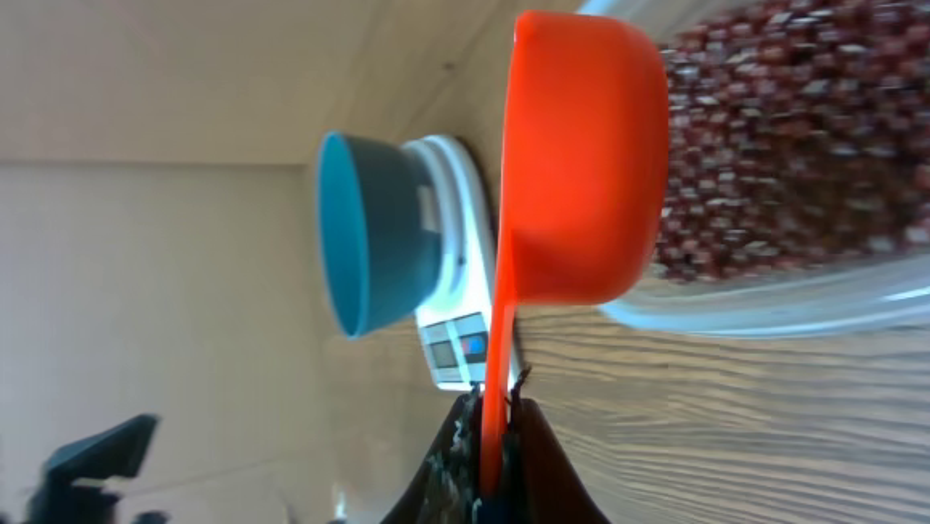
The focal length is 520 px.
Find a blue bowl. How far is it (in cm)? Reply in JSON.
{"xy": [379, 251], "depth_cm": 35.6}
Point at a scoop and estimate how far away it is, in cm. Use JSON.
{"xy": [583, 180], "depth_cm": 9.2}
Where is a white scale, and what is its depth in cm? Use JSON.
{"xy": [455, 312], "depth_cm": 43.3}
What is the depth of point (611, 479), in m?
0.31
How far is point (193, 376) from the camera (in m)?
1.02
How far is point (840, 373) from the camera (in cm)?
18.9
